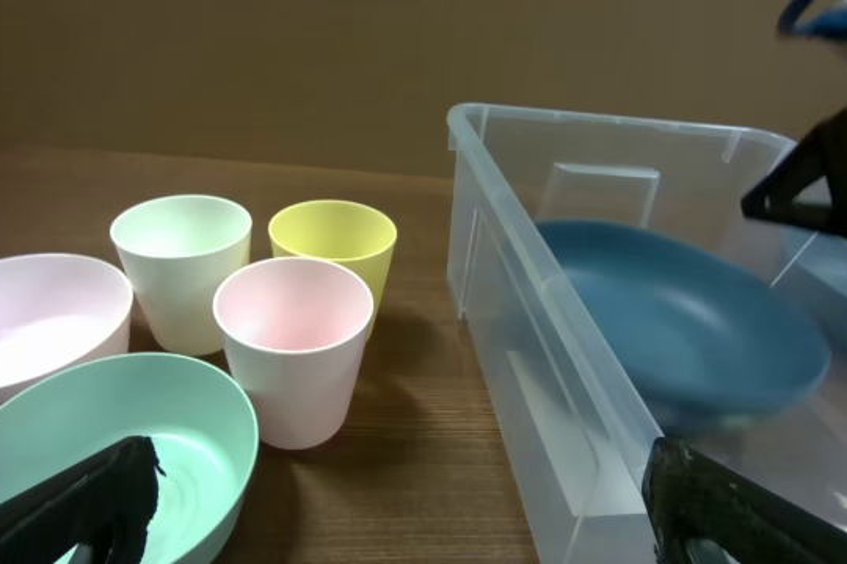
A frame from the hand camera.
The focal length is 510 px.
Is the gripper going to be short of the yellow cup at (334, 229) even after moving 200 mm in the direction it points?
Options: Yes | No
Yes

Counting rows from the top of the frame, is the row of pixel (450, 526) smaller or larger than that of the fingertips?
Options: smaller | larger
larger

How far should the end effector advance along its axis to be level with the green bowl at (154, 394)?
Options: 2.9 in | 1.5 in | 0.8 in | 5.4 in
5.4 in

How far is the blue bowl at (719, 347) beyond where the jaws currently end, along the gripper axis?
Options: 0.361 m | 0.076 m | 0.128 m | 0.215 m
0.215 m

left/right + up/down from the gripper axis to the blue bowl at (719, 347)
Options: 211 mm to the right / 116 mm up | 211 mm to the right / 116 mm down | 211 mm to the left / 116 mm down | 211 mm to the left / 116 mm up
211 mm to the right / 116 mm down

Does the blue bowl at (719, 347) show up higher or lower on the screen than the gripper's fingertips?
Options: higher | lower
higher

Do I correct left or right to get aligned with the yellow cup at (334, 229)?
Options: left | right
left

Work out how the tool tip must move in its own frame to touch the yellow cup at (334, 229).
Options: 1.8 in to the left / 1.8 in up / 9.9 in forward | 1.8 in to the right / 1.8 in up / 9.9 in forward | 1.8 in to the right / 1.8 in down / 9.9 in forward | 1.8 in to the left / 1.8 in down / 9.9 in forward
1.8 in to the left / 1.8 in down / 9.9 in forward

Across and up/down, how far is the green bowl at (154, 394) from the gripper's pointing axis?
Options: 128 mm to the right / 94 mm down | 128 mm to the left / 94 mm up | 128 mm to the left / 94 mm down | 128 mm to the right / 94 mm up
128 mm to the left / 94 mm down

